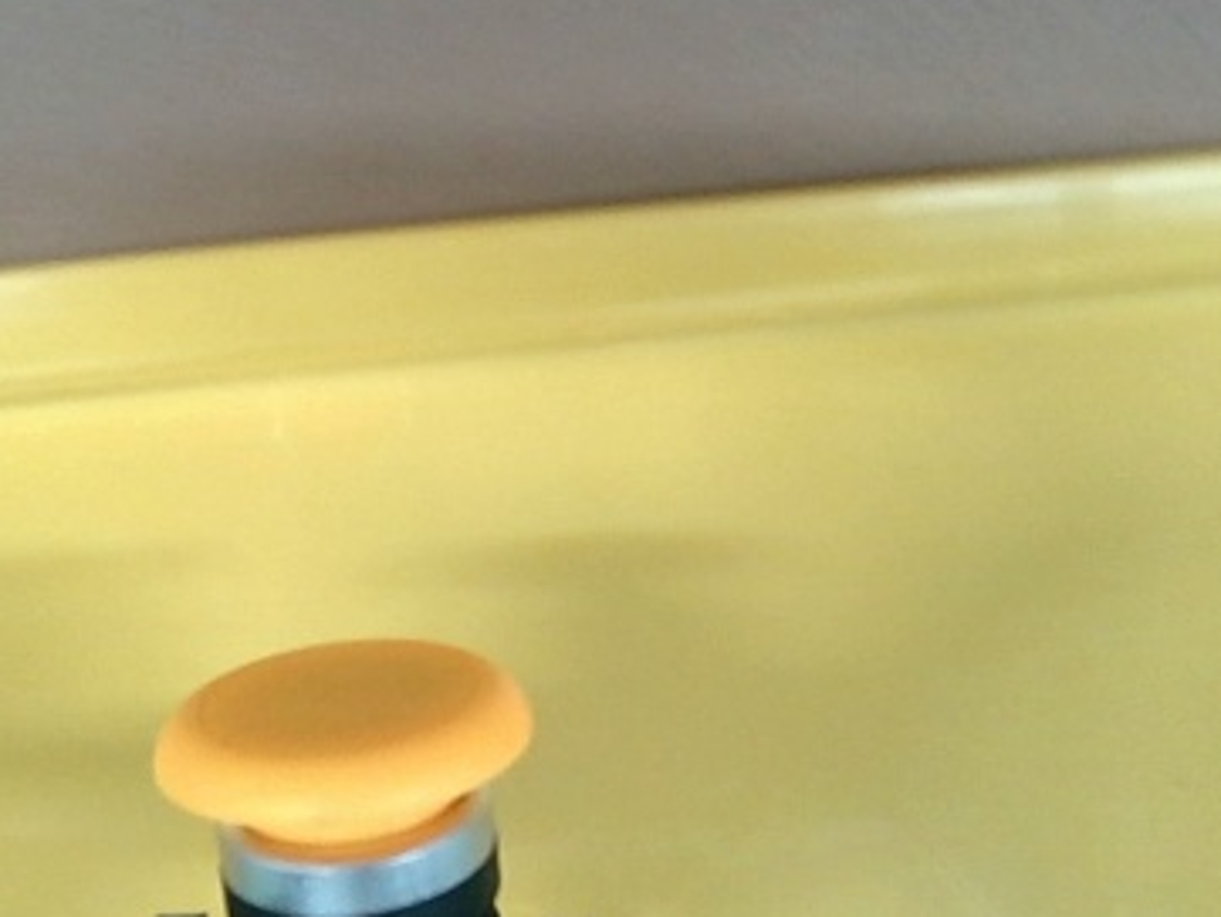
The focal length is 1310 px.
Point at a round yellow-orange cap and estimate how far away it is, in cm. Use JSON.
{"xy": [329, 746], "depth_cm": 13.2}
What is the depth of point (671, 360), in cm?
20.5
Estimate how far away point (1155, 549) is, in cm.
22.5
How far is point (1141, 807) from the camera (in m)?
0.243
